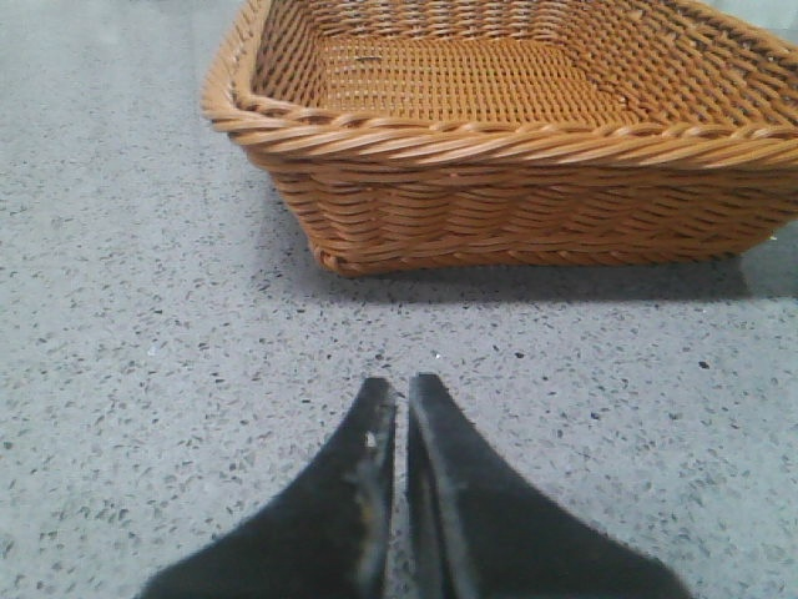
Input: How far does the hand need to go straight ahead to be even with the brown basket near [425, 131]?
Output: Only counting the approach direction, the brown basket near [425, 131] is forward of the fingertip plane by 2.9 in.
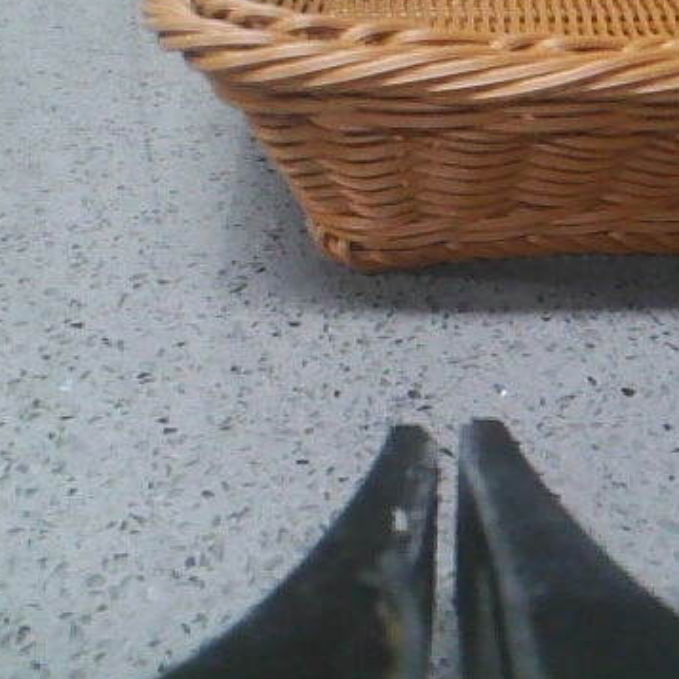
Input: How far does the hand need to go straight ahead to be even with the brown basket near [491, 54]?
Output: Only counting the approach direction, the brown basket near [491, 54] is forward of the fingertip plane by 2.9 in.
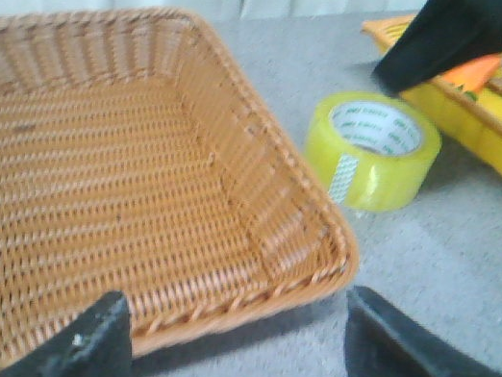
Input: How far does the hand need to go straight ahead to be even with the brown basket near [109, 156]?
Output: Only counting the approach direction, the brown basket near [109, 156] is forward of the fingertip plane by 11.1 in.
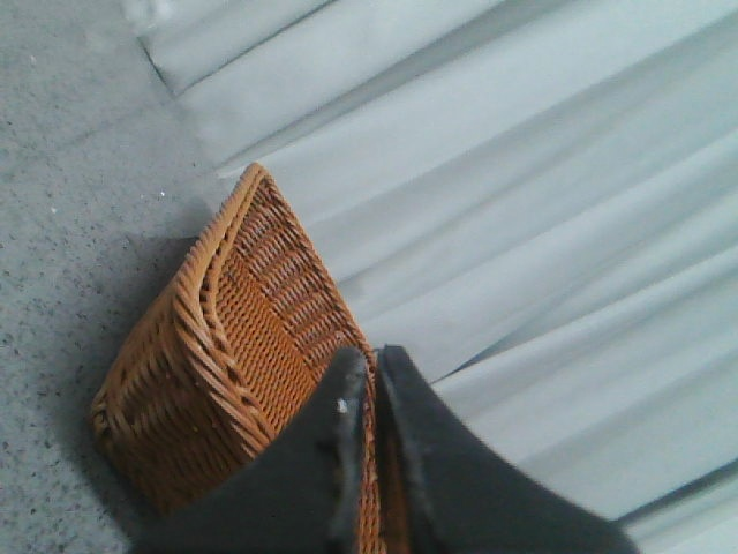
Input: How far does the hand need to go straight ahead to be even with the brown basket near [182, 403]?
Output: Only counting the approach direction, the brown basket near [182, 403] is forward of the fingertip plane by 3.0 in.
